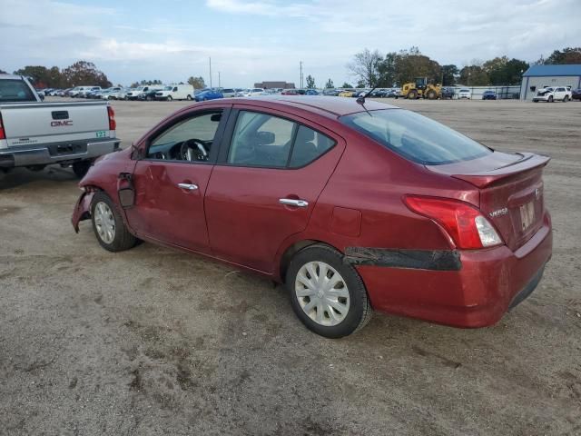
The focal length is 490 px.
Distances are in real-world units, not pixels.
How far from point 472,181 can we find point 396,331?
1.35 m

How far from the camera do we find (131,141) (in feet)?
48.6

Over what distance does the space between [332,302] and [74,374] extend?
1713 millimetres

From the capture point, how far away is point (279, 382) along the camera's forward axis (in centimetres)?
299

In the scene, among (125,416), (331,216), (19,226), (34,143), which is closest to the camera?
(125,416)

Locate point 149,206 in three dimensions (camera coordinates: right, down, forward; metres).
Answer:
(-1.32, -0.11, 4.54)

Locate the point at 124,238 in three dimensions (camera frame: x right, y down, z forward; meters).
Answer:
(-1.73, 0.21, 5.08)

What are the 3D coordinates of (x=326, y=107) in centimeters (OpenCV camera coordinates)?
(27, -83, 368)

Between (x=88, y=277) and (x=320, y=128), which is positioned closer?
(x=320, y=128)

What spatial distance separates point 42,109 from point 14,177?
9.23ft

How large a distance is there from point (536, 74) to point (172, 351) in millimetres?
84720

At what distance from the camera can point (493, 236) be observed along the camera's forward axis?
2.80 metres

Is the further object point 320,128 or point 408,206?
point 320,128

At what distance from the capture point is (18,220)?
6.63 meters

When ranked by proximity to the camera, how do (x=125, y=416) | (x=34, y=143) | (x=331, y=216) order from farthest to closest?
1. (x=34, y=143)
2. (x=331, y=216)
3. (x=125, y=416)

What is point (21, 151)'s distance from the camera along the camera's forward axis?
7391 mm

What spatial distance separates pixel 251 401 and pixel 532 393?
64.9 inches

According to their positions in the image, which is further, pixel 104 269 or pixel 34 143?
pixel 34 143

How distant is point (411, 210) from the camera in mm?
2842

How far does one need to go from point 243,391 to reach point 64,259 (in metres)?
3.07

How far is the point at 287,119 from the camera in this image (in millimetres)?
3598

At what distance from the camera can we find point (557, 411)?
2.68 meters

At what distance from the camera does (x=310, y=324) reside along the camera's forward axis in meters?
3.50
